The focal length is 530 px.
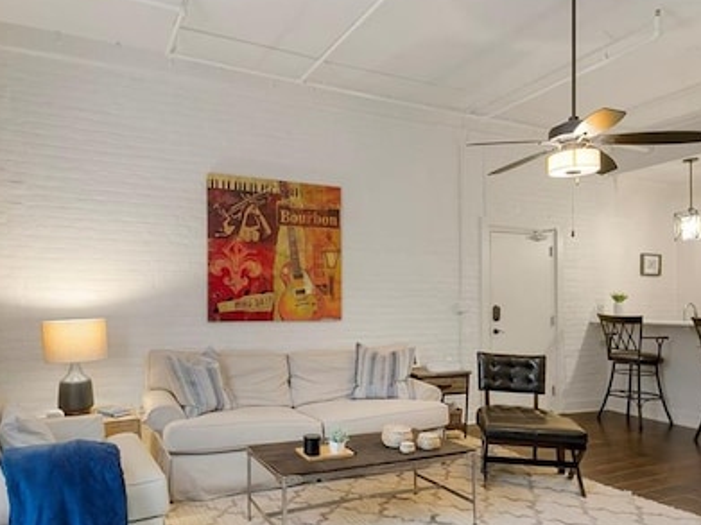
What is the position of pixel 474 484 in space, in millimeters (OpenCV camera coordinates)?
(695, 1266, 3004)

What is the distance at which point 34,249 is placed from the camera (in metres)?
3.73

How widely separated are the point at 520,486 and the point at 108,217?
361cm

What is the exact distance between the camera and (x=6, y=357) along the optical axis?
142 inches

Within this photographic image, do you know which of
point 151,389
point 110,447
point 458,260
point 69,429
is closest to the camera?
point 110,447

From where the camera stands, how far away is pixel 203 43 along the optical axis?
13.3ft

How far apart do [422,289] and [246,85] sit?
99.3 inches

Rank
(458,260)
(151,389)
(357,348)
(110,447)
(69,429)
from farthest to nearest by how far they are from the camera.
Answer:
(458,260)
(357,348)
(151,389)
(69,429)
(110,447)

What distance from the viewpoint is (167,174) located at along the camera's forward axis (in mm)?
4266

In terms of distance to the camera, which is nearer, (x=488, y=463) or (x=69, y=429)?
(x=69, y=429)

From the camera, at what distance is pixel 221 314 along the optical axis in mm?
4351

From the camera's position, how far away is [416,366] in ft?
16.8

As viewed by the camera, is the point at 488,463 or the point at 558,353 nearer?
the point at 488,463

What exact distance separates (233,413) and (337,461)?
1.19m

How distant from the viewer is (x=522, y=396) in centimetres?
587

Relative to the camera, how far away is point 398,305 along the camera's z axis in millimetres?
5233

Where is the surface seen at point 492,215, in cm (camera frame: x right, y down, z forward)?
(148, -48, 583)

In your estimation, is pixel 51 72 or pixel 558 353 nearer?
pixel 51 72

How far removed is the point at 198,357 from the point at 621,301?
5.00 m

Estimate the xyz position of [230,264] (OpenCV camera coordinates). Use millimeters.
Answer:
(-1023, 21, 4428)

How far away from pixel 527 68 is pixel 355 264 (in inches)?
86.2

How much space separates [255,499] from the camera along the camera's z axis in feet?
11.0

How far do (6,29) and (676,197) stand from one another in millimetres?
7647
